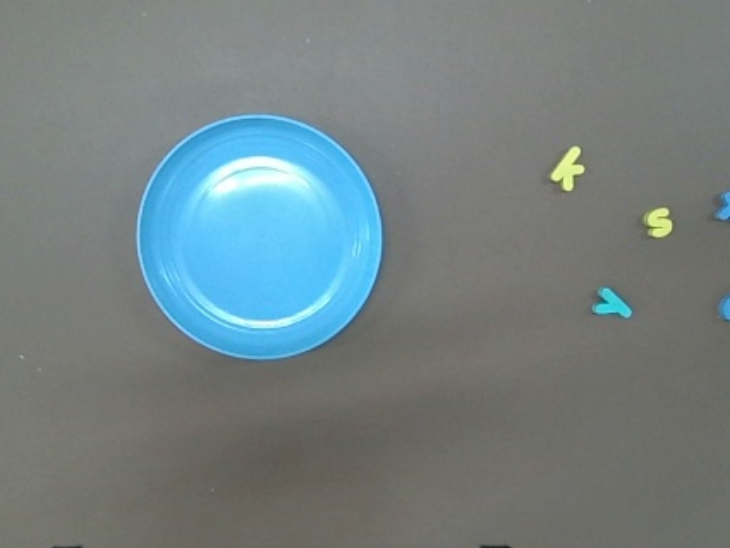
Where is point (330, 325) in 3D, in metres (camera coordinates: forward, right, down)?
(0.555, -0.029, 0.043)

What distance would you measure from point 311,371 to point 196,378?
100mm

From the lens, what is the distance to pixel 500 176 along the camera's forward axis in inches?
22.59

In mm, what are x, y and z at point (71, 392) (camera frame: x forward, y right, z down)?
(560, -256, 103)

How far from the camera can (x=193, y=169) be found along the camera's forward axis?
1.779ft

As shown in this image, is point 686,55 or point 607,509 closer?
point 686,55

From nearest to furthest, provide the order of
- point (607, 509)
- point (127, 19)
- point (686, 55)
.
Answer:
point (127, 19)
point (686, 55)
point (607, 509)

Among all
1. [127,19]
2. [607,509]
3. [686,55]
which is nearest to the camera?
[127,19]

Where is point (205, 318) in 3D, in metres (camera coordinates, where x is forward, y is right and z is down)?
(0.552, -0.135, 0.038)

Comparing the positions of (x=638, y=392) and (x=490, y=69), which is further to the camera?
(x=638, y=392)

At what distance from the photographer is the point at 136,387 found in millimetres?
565

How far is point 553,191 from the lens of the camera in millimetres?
580

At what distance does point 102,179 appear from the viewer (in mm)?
543

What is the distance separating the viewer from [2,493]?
0.564 metres

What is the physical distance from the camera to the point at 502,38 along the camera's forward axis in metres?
0.561

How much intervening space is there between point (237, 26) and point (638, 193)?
363 mm

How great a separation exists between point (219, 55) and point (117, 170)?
12.5 cm

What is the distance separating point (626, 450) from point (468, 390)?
0.160 meters

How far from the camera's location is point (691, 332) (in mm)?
606

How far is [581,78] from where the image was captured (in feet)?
1.873

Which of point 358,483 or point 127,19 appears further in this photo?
point 358,483

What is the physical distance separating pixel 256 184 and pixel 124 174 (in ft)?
0.361

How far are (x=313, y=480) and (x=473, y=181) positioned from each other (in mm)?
297
